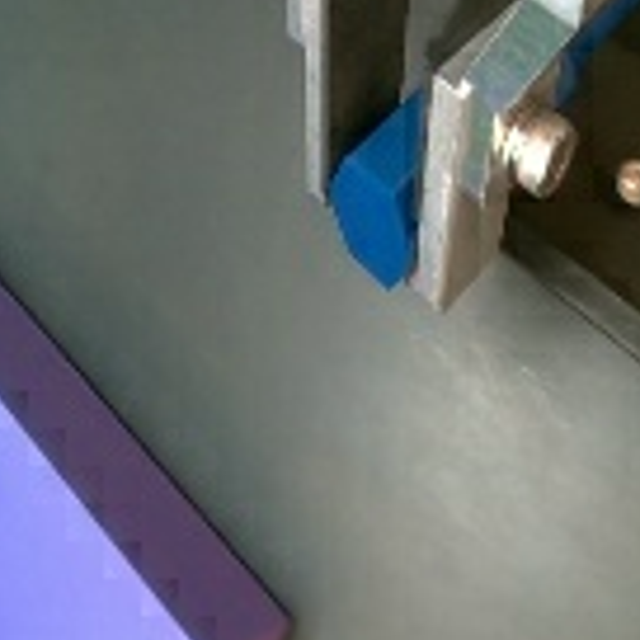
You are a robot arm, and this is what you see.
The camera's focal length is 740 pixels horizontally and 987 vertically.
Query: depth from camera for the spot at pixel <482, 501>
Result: The spot at pixel <482, 501> appears at a camera distance of 23.3 cm.
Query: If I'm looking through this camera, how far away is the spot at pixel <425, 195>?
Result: In camera coordinates, the spot at pixel <425, 195> has a depth of 13.3 cm.
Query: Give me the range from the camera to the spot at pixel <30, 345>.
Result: In this image, the depth of the spot at pixel <30, 345> is roughly 29.6 cm.
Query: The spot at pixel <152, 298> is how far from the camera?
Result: The distance between the camera and the spot at pixel <152, 298> comes out to 29.4 cm.
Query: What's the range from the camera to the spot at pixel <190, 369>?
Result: The z-distance from the camera to the spot at pixel <190, 369> is 28.5 cm.
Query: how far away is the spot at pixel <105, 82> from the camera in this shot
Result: The distance between the lens and the spot at pixel <105, 82> is 31.1 cm.
